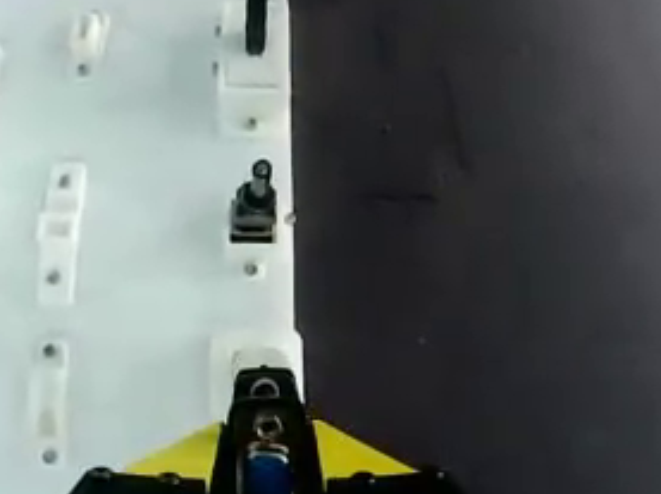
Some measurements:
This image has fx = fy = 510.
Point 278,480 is 9.3 centimetres above the table.
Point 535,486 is 0.0 centimetres above the table.
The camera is 20.1 centimetres above the table.
